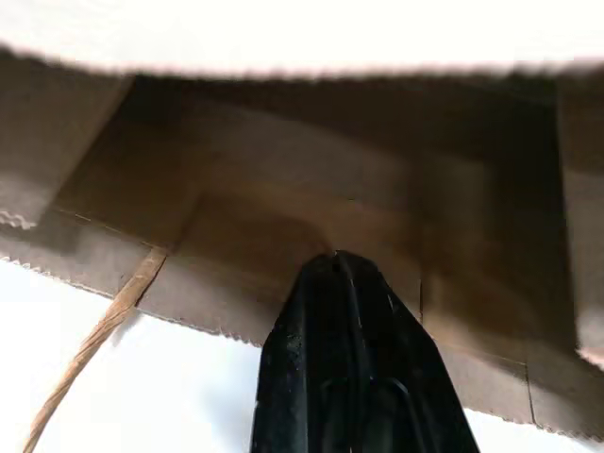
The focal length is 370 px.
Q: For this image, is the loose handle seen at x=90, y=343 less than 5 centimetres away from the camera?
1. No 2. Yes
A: 1
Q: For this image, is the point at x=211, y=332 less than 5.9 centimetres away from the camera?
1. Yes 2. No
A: 2
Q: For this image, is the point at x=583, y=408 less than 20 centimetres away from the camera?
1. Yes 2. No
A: 1
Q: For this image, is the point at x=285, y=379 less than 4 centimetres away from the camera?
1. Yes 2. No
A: 2
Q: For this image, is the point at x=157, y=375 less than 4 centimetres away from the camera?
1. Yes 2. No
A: 2
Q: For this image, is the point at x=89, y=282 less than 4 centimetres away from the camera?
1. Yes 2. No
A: 2
